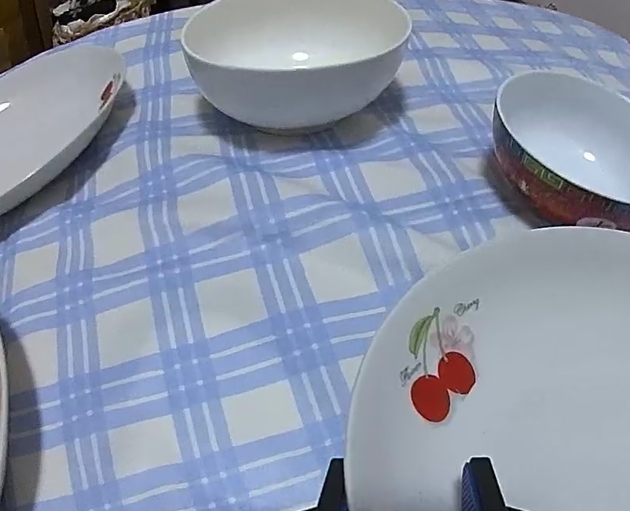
the spot at (481, 302) depth value - 15.3 cm
the spot at (281, 454) ↔ the spot at (190, 162) distance - 16.7 cm
front-most of the spot at (578, 107), the spot at (281, 454) - the spot at (281, 454)
